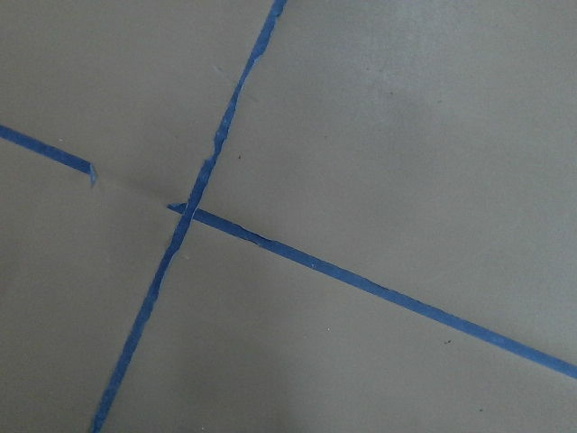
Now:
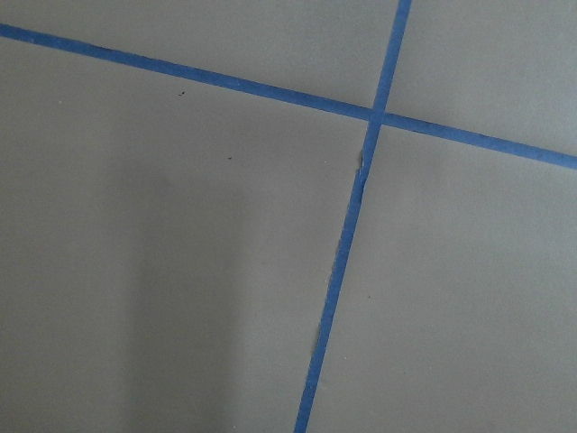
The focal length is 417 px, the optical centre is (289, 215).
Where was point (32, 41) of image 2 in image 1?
[311, 264]
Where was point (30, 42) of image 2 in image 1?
[308, 266]
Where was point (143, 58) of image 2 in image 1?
[415, 300]
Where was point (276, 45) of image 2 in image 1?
[542, 310]
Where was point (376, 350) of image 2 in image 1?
out of view
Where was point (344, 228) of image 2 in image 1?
out of view
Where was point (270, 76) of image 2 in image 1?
[532, 337]
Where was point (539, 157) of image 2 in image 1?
out of view
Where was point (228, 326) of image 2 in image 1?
out of view
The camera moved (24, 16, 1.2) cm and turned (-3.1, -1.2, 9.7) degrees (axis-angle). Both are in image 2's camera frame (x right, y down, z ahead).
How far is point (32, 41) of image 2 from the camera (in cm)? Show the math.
Match in image 1: (311, 264)
Lens distortion: small
Without the rotation = (311, 264) rotated by (3.1, 1.2, -9.7) degrees = (326, 236)
Disparity in x = 326 - 32 = 294 px
Pixels from centre = 326 - 289 = 37 px
Depth = (focal length * move right - pixels from centre * move ahead) / disparity = (417 * 24 - 37 * 1.2) / 294 = (10008 - 44.4) / 294 = 9963.6 / 294 = 33.9 cm
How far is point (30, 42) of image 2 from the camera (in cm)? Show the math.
Match in image 1: (308, 266)
Lens distortion: small
Without the rotation = (308, 266) rotated by (3.1, 1.2, -9.7) degrees = (323, 239)
Disparity in x = 323 - 30 = 293 px
Pixels from centre = 323 - 289 = 34 px
Depth = (focal length * move right - pixels from centre * move ahead) / disparity = (417 * 24 - 34 * 1.2) / 293 = (10008 - 40.8) / 293 = 9967.2 / 293 = 34.0 cm
